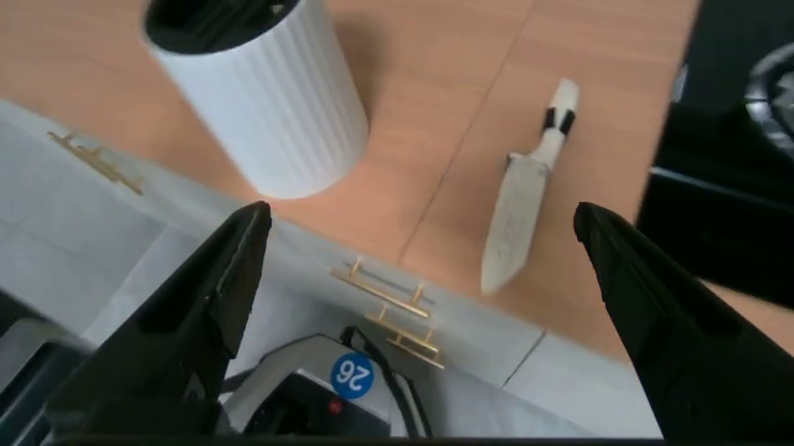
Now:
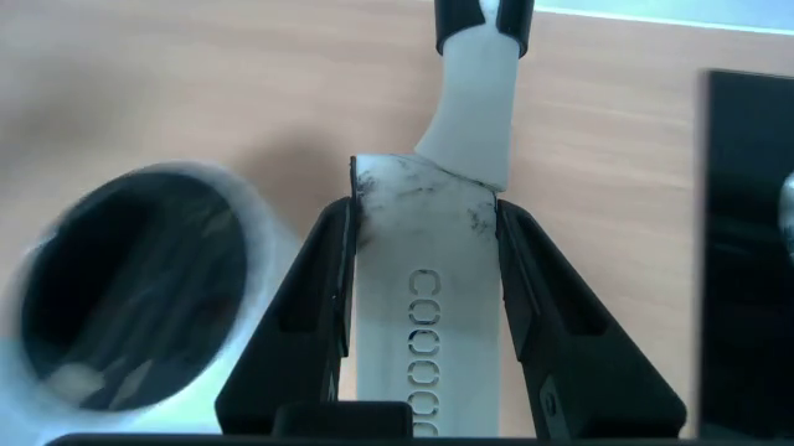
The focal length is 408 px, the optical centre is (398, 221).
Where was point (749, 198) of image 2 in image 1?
[735, 50]
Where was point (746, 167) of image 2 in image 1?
[738, 25]
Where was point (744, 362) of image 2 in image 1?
[697, 173]
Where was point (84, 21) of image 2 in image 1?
out of view
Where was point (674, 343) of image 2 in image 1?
[637, 158]
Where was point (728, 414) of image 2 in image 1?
[672, 210]
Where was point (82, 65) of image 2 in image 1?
out of view
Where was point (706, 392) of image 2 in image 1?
[657, 193]
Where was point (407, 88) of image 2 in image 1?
out of view
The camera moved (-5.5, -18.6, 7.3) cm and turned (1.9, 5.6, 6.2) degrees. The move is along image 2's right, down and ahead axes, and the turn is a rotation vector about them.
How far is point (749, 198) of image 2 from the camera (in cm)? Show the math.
Match in image 1: (735, 50)
Lens distortion: small
With the camera's turn undone = (735, 50) rotated by (-1.9, -5.6, -6.2) degrees = (651, 46)
Parallax in y = 46 − 198 = -152 px
Pixels from centre = 46 − 221 = -175 px
Depth = (focal length × move down − pixels from centre × move ahead) / parallax = (408 × (-18.6) − (-175) × 7.3) / (-152) = (-7588.8 − (-1277.5)) / (-152) = -6311.3 / (-152) = 41.5 cm
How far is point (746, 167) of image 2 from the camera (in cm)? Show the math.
Match in image 1: (738, 25)
Lens distortion: small
With the camera's turn undone = (738, 25) rotated by (-1.9, -5.6, -6.2) degrees = (651, 24)
Parallax in y = 24 − 167 = -143 px
Pixels from centre = 24 − 221 = -197 px
Depth = (focal length × move down − pixels from centre × move ahead) / parallax = (408 × (-18.6) − (-197) × 7.3) / (-143) = (-7588.8 − (-1438.1)) / (-143) = -6150.7 / (-143) = 43.0 cm
